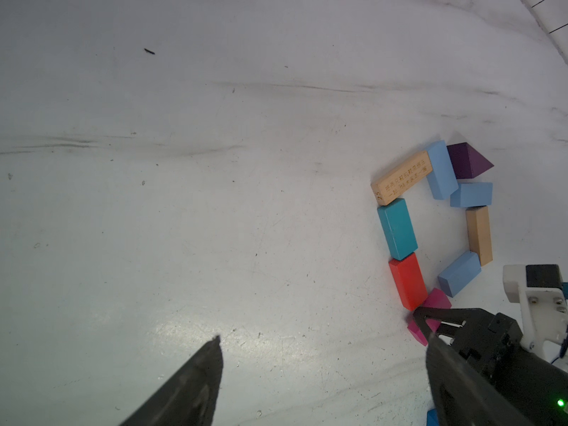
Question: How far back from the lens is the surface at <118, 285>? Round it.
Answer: 21 centimeters.

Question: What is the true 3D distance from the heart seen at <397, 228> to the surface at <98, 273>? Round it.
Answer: 27 centimeters.

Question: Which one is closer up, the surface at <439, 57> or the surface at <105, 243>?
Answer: The surface at <105, 243>.

